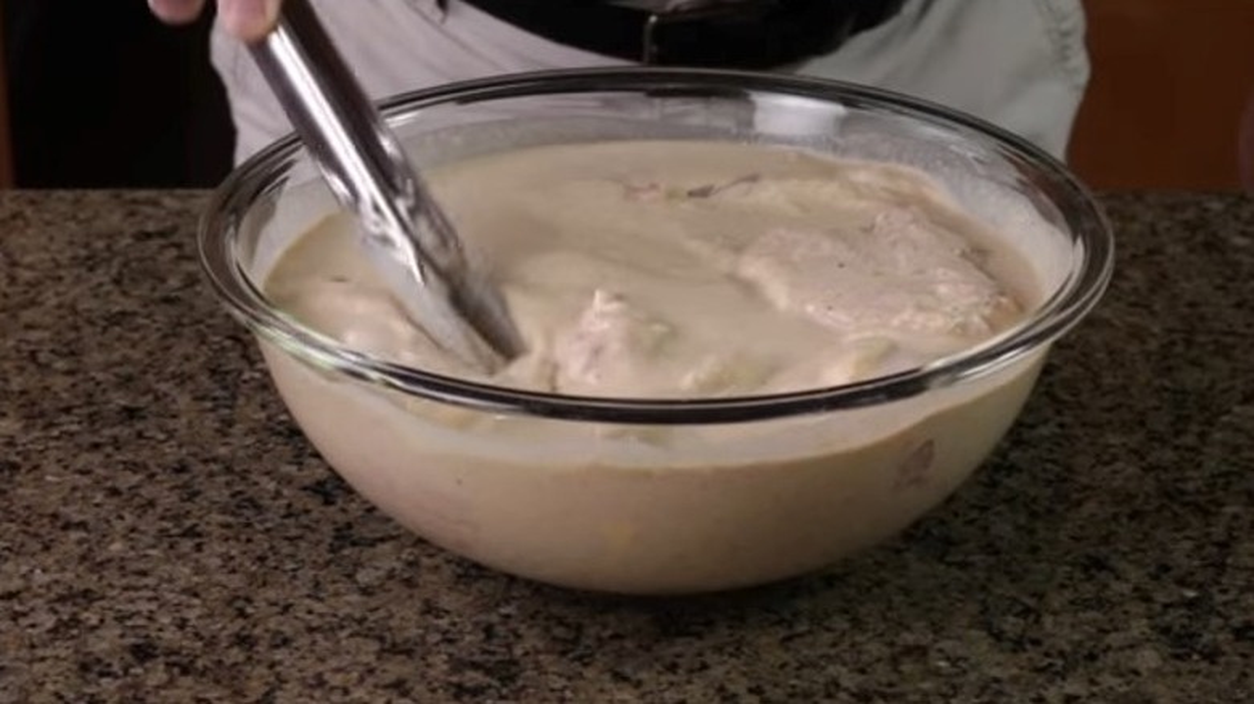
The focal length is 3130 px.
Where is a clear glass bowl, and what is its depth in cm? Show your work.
Position in the image: (663, 449)
Endpoints: (270, 372), (1100, 294)
Apparent size = √((1100 - 270)² + (372 - 294)²) = 834 px
True size ≈ 26.2 cm
Depth = focal length × true size / apparent size = 3130 × 26.2 / 834 = 98.3 cm
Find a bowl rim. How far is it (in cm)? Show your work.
Position in the image: (661, 409)
Endpoints: (204, 261), (1111, 261)
Apparent size = 1111 - 204 = 907 px
True size ≈ 29.3 cm
Depth = focal length × true size / apparent size = 3130 × 29.3 / 907 = 101.1 cm
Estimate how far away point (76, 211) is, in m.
1.303
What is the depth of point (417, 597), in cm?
103.6
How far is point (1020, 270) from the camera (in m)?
1.105
